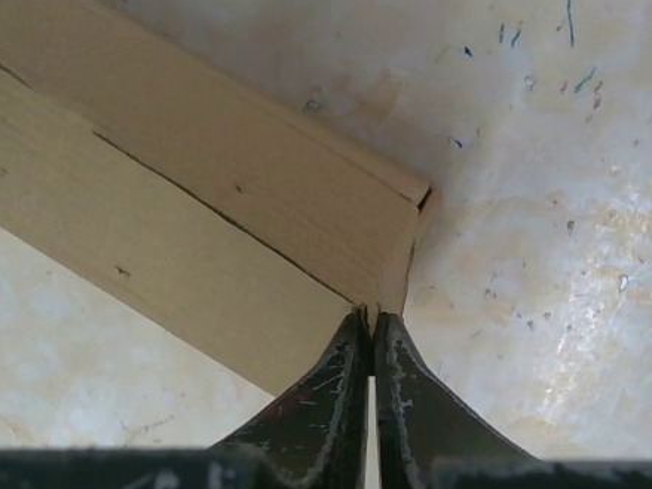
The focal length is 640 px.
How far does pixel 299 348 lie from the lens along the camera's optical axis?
17.5 centimetres

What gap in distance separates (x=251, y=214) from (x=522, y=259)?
14.8 centimetres

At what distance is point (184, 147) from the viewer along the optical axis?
140 mm

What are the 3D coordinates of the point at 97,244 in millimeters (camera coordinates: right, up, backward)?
(-63, 0, -186)

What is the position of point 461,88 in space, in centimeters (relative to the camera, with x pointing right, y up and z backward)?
(5.2, 5.9, -23.9)

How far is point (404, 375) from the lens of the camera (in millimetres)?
103

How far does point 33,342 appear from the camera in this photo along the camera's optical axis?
31.6 centimetres

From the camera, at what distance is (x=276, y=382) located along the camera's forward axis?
180 millimetres

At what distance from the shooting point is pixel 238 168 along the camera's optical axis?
13.9 cm

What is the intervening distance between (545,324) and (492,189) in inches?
2.30

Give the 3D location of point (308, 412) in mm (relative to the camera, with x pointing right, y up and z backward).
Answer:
(-2, -23, -89)

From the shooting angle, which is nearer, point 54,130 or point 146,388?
point 54,130

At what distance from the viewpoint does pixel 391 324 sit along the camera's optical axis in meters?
0.132

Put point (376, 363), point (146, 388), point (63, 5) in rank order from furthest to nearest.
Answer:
point (146, 388)
point (63, 5)
point (376, 363)

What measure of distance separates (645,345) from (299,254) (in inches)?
6.98

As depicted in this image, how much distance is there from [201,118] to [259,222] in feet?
0.112

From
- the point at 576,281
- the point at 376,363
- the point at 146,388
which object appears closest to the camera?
the point at 376,363

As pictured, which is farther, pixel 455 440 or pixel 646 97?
pixel 646 97

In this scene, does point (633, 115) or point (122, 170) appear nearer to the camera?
point (122, 170)

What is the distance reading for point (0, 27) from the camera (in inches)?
6.05

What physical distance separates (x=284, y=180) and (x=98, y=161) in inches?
2.52

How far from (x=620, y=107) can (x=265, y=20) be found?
0.139 m

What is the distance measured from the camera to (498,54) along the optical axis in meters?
0.233
